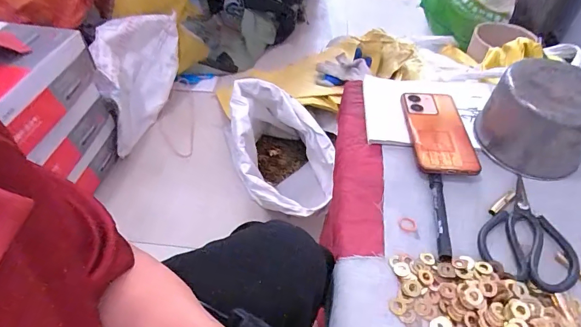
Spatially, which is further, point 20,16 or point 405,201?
point 20,16

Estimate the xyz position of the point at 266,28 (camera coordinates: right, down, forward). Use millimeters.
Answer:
(-78, -432, 1186)

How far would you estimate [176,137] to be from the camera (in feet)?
3.527

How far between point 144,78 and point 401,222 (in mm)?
855

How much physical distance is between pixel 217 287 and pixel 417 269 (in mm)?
205

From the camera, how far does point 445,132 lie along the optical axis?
0.486m

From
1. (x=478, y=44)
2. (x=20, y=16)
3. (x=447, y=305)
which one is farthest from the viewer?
(x=478, y=44)

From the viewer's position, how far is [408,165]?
1.544 ft

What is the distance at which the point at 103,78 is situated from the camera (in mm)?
908

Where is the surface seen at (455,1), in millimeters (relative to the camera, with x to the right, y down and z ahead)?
(531, -520, 1184)

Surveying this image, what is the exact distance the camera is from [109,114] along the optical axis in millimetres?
936

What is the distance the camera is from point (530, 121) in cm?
42.5

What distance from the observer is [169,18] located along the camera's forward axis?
0.974m

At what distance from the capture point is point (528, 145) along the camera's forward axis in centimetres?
43.9

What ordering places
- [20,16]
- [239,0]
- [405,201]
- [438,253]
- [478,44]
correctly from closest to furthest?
[438,253] < [405,201] < [20,16] < [239,0] < [478,44]

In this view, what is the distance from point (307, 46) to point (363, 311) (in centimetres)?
117.4

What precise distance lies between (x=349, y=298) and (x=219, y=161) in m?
0.741

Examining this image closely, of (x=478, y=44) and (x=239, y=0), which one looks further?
(x=478, y=44)

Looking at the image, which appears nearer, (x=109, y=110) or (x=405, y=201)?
(x=405, y=201)

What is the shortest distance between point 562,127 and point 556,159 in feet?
0.139

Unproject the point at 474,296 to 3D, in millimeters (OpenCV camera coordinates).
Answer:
(177, 127, 355)

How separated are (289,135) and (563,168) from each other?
66.9 cm

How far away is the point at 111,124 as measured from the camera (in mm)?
950
